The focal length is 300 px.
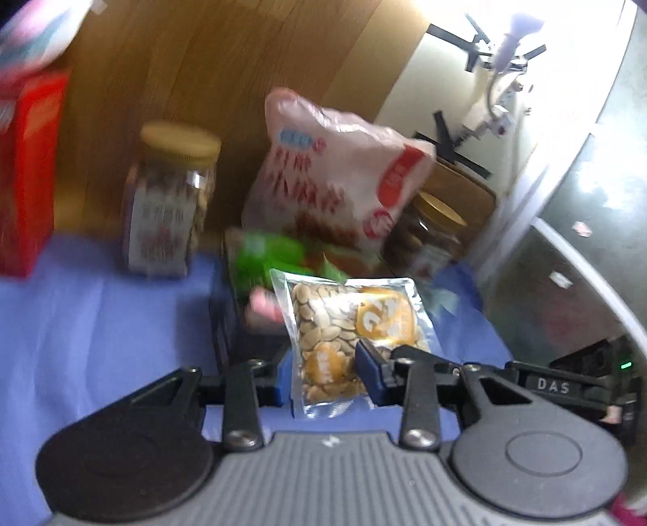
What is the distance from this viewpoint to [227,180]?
13.68 inches

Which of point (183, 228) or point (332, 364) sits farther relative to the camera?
point (183, 228)

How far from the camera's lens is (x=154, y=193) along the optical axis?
9.29 inches

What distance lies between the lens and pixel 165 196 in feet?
0.795

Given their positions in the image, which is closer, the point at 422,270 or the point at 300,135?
the point at 300,135

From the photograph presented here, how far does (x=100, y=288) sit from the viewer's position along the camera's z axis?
0.785ft

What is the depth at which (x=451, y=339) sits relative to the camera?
42.2 cm

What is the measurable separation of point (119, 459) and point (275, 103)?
332mm

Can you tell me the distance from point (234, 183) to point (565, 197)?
2.073ft

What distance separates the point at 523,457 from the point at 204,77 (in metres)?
0.375

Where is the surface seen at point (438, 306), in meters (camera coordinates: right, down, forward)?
(0.187, 0.049, 0.501)

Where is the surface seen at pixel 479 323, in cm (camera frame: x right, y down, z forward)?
(28.7, 8.8, 52.7)

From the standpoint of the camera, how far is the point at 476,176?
510 millimetres

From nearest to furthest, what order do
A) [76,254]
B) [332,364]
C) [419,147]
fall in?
[332,364] < [76,254] < [419,147]

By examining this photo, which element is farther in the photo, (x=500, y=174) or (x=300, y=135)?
(x=500, y=174)

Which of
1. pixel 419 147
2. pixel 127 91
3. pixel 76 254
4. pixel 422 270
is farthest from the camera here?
pixel 422 270

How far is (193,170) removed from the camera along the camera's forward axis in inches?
9.85

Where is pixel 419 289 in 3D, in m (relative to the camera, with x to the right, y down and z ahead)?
(0.146, 0.018, 0.478)

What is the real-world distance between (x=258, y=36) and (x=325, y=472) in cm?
36.2

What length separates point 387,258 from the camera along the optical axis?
46.0cm

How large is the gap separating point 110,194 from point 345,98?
12.53 inches

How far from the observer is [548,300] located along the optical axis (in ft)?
1.667

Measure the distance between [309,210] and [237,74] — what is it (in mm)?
183
